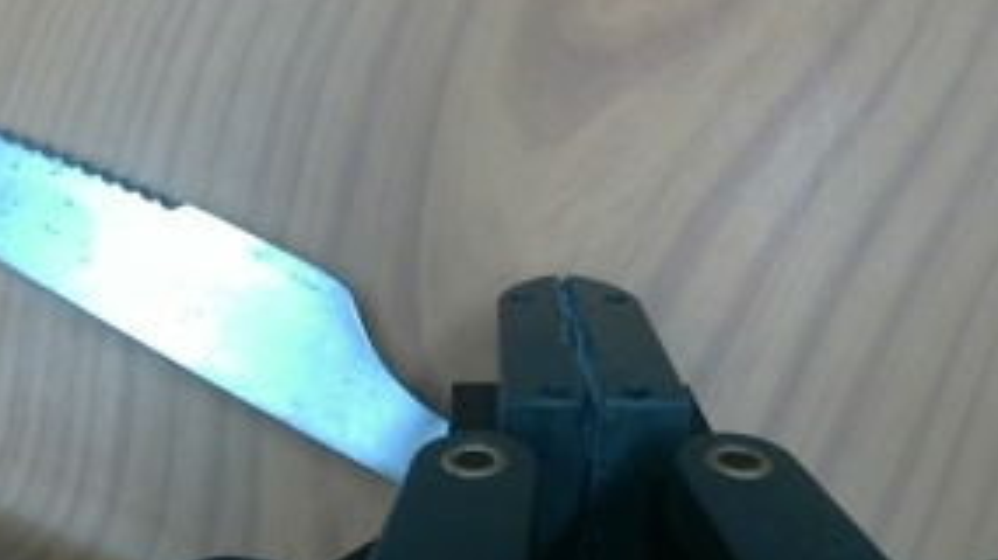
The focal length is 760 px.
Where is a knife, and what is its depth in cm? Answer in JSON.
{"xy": [169, 274], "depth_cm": 10.9}
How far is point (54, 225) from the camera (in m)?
0.108
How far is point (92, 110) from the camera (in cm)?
11.0
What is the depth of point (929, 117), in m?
0.115
